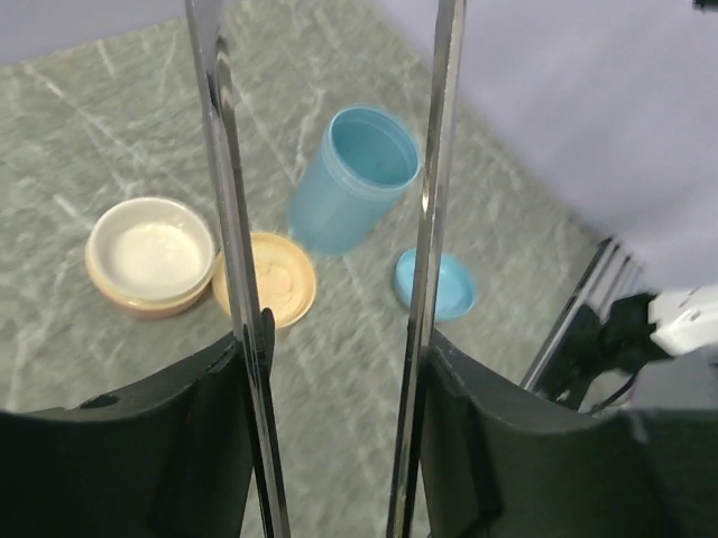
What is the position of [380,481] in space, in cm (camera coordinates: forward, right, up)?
(47.5, 2.5, -22.8)

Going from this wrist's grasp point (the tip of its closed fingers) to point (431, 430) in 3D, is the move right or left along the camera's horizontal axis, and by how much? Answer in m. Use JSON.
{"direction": "right", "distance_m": 0.021}

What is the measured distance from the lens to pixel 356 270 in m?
0.57

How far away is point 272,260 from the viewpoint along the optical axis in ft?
1.70

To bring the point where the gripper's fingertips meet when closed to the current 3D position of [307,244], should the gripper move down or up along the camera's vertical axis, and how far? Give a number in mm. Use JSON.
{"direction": "up", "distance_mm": 51}

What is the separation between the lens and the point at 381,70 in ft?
2.47

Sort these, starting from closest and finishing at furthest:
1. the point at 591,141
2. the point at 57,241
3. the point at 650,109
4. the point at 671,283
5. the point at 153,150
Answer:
the point at 57,241 → the point at 153,150 → the point at 650,109 → the point at 591,141 → the point at 671,283

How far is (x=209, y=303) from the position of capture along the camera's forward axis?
1.560ft

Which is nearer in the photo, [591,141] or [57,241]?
[57,241]

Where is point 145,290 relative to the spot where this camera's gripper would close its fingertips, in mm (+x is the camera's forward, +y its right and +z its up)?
(283, -204, -1)

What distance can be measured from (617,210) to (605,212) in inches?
0.83

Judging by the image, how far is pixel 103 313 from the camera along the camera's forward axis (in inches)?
16.94

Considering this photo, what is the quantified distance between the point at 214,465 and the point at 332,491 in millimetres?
411

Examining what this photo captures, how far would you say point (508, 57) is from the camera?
0.76 metres

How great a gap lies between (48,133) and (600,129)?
2.619 ft

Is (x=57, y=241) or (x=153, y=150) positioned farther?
(x=153, y=150)

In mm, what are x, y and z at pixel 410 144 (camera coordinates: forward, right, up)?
(484, 58, 141)

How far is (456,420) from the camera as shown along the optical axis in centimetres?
6.9

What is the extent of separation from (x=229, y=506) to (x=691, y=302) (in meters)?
0.58

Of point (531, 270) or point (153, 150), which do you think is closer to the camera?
point (153, 150)

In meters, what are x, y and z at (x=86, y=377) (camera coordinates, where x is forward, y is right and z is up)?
(0.404, -0.251, -0.098)

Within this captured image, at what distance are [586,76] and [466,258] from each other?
365mm

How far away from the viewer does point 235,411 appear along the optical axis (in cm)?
10.1

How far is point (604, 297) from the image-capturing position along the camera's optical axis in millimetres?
749

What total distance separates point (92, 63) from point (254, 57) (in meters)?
0.21

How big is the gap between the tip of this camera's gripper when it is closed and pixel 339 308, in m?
0.39

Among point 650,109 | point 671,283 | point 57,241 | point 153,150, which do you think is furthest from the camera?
point 671,283
